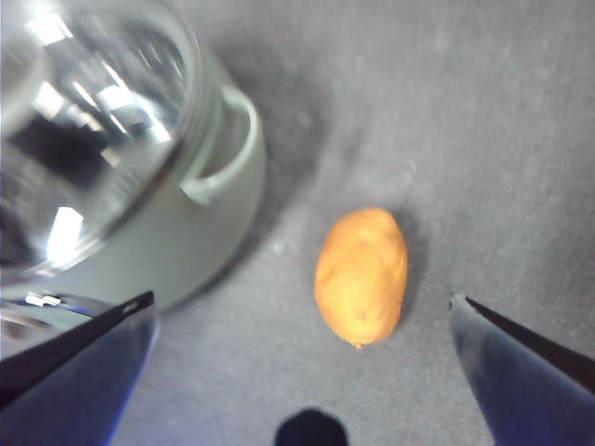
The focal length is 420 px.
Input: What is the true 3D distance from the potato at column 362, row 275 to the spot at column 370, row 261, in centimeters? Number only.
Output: 1.1
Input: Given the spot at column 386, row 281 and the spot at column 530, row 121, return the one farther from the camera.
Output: spot at column 530, row 121
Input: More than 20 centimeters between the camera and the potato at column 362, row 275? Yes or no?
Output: Yes.
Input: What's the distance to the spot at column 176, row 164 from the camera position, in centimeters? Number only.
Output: 24.1
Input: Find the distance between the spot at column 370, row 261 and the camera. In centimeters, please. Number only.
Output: 27.1
